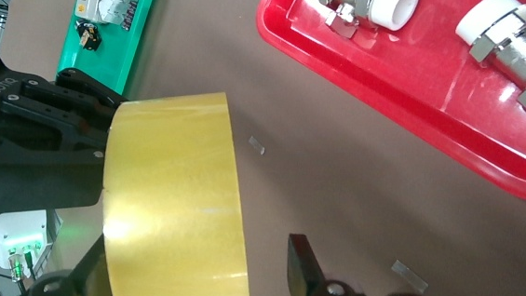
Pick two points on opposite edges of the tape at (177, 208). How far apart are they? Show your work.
Physical size ≈ 4.7 cm
Edge pixels: (103, 224), (241, 210)
Apparent size = √((241 − 103)² + (224 − 210)²) = 139 px
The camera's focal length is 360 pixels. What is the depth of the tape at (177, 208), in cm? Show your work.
Depth = focal length × physical size / apparent size = 360 × 4.7 / 139 = 12.2 cm
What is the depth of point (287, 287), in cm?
40.4
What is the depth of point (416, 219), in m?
0.319
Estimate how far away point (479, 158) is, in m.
0.268
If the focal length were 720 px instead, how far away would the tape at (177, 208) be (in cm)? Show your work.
Depth = focal length × physical size / apparent size = 720 × 4.7 / 139 = 24.3 cm
